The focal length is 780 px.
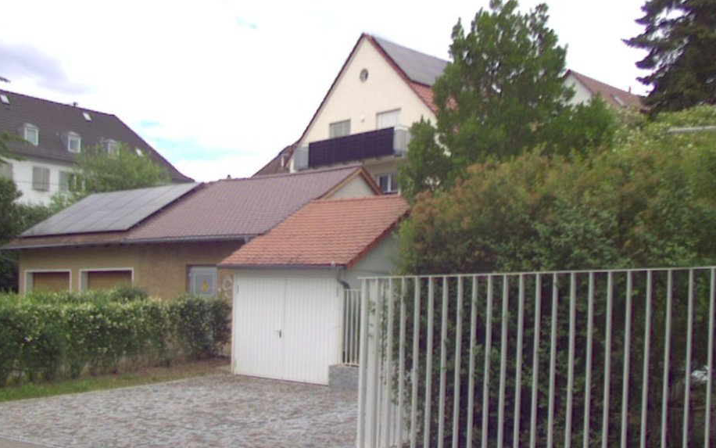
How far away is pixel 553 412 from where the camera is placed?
5617mm

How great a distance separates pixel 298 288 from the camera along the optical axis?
16.0 meters

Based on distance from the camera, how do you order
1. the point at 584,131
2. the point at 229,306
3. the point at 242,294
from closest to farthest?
the point at 584,131 < the point at 242,294 < the point at 229,306

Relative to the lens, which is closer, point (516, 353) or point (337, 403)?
point (516, 353)

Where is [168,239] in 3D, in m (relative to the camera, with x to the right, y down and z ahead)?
(-4.91, 0.38, 19.73)

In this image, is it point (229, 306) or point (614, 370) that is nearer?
point (614, 370)

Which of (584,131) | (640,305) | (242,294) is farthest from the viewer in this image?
(242,294)

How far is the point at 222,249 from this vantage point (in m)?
19.5

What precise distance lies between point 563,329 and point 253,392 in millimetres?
8964

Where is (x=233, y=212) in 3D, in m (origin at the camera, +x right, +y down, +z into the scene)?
(-3.29, -0.31, 20.29)

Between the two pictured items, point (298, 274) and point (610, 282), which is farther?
point (298, 274)

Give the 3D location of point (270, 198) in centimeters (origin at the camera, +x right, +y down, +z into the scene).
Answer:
(-236, -67, 2071)

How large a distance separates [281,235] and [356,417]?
7.55 metres

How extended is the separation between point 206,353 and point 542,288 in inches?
531

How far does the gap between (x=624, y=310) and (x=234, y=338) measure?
492 inches

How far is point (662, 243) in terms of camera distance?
532 cm

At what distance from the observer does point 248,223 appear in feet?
62.2

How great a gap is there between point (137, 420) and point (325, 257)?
6193 mm

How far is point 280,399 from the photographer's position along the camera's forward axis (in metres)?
12.6

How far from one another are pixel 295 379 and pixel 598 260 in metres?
11.3

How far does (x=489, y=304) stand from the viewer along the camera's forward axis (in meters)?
5.92

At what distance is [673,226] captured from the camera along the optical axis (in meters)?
5.24

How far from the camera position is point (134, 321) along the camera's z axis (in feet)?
51.6
